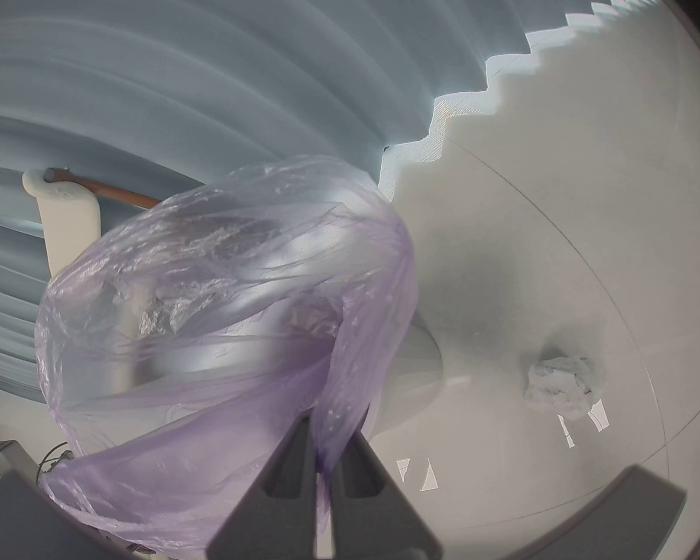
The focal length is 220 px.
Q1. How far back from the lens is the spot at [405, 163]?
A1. Approximately 547 millimeters.

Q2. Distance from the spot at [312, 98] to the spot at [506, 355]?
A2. Best guess: 584 millimeters.

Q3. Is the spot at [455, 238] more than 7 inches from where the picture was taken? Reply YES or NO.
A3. YES.

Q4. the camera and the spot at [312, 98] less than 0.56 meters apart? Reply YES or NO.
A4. YES.

